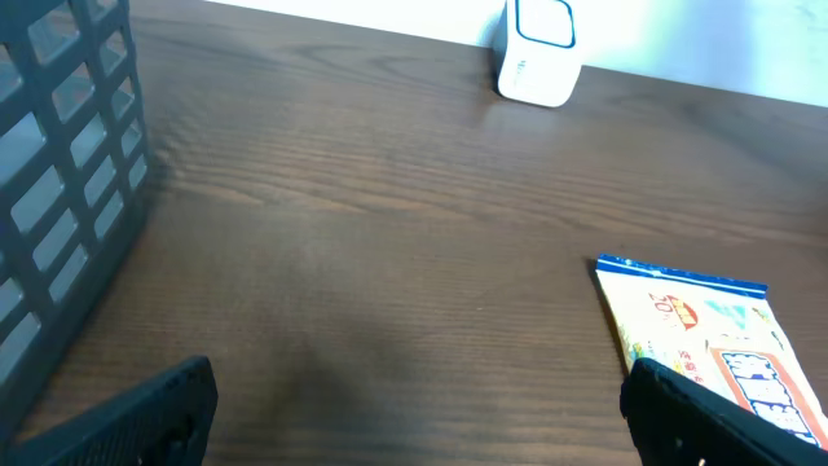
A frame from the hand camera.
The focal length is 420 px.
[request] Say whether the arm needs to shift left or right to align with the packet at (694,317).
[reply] Right.
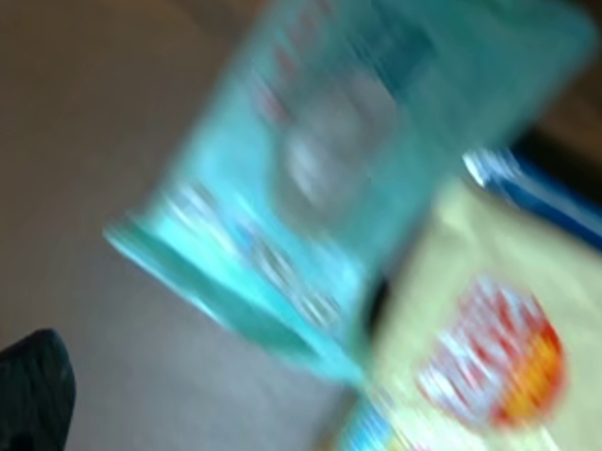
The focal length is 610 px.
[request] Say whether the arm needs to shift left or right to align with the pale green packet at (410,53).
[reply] Right.
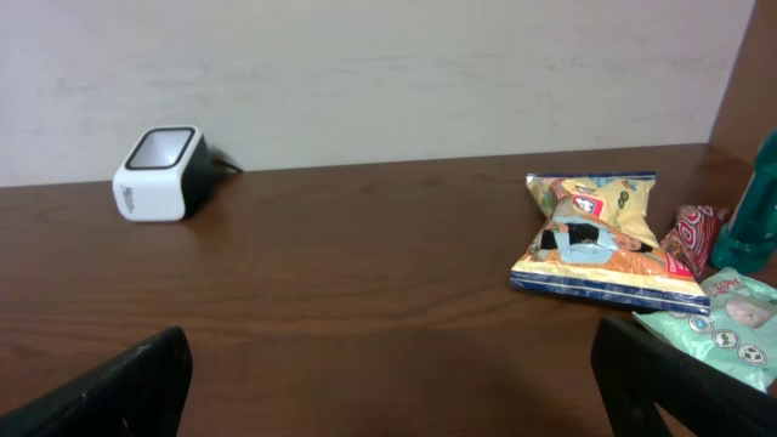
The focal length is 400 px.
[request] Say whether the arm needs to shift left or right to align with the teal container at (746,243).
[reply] Right.
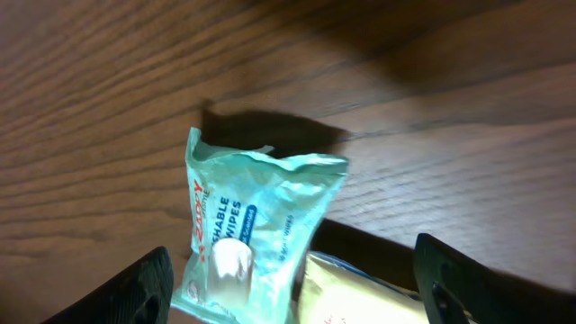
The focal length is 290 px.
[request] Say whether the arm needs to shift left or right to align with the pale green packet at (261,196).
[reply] Left.
